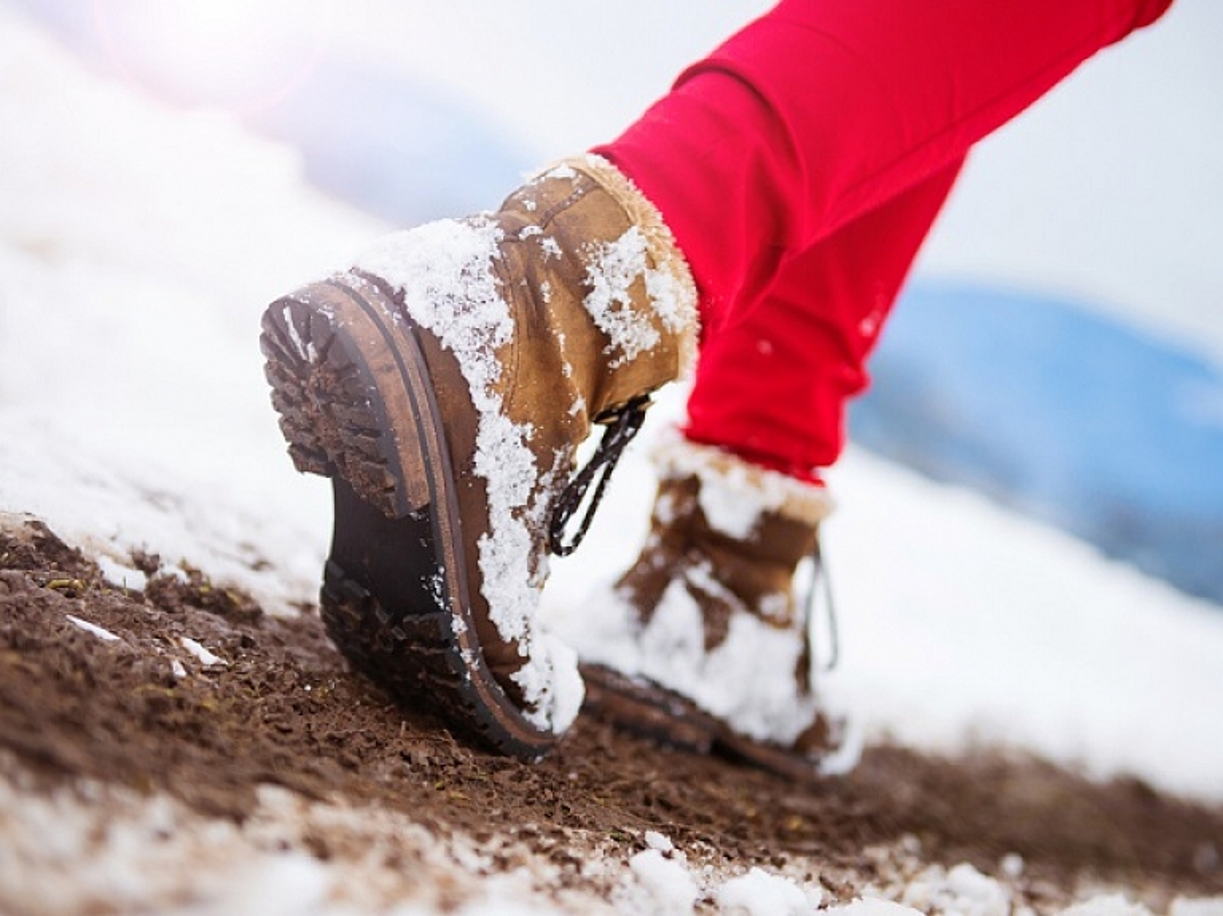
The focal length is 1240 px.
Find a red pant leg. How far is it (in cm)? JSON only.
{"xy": [809, 341], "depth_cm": 75.2}
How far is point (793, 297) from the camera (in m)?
0.741
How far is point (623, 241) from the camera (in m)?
0.539
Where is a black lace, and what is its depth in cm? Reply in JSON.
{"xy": [591, 472], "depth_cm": 57.5}
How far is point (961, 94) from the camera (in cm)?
56.4
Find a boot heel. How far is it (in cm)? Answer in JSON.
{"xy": [349, 389], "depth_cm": 49.4}
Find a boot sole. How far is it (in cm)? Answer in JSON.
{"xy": [384, 504], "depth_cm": 51.3}
